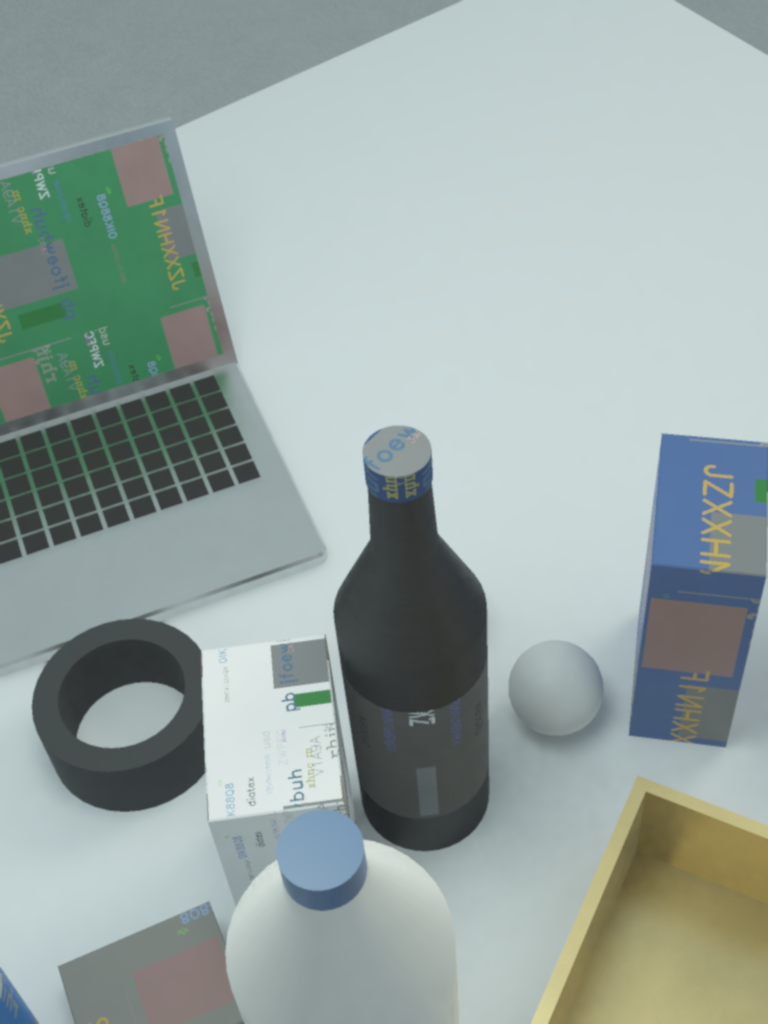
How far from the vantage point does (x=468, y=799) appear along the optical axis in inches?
31.03

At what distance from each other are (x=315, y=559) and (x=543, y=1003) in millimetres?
356

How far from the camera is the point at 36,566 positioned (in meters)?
0.954

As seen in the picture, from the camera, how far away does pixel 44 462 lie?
101.4 cm

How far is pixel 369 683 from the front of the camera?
69.2cm

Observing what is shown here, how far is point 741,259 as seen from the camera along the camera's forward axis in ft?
3.694

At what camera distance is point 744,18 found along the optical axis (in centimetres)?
246.3

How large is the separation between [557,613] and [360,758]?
20.4 centimetres

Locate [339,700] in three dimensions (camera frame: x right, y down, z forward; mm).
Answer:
(-28, 118, 885)

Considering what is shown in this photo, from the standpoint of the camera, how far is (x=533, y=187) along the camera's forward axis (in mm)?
1201

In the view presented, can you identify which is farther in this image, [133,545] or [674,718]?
[133,545]

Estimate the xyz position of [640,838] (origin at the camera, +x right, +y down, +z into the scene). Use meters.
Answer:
(0.143, 0.183, 0.792)

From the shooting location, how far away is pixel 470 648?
2.235 feet

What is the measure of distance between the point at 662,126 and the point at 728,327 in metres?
0.260

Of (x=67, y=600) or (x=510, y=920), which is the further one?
(x=67, y=600)

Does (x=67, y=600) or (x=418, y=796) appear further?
(x=67, y=600)

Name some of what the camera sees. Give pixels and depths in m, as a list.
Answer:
- ball (555,687): 0.820 m
- box (700,587): 0.733 m

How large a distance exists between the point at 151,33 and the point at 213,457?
1.777 m
